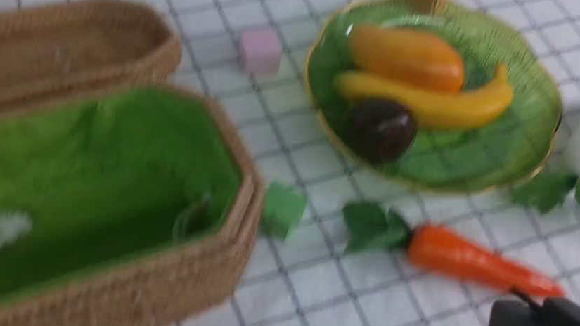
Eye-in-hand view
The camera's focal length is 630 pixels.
What's the range from the camera to the point at (32, 190)?
A: 0.495 m
B: 0.858 m
Answer: A
Give an estimate of the distance between the point at (32, 190) and the point at (409, 53).
A: 1.046 m
B: 0.206 m
C: 0.354 m
D: 0.608 m
Answer: C
Give me the range from the camera to the point at (311, 245).
A: 0.272 m
B: 0.563 m
Answer: B
How far is the point at (409, 53) from where the picture was taken?
A: 0.868 m
B: 0.291 m
C: 0.603 m
D: 0.419 m
Answer: C
